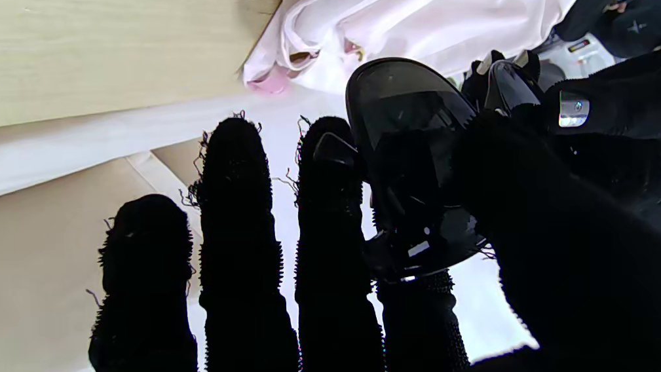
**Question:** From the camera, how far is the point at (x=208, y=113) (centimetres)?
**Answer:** Somewhere near 55.3 centimetres.

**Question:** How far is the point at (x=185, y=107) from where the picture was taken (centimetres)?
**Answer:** Looks like 51.5 centimetres.

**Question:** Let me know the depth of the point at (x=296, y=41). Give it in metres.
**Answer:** Its depth is about 0.348 metres.

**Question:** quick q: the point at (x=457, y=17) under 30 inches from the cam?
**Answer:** yes

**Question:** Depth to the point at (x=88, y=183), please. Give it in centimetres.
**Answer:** About 43.7 centimetres.

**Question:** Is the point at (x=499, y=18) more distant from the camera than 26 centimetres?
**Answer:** yes

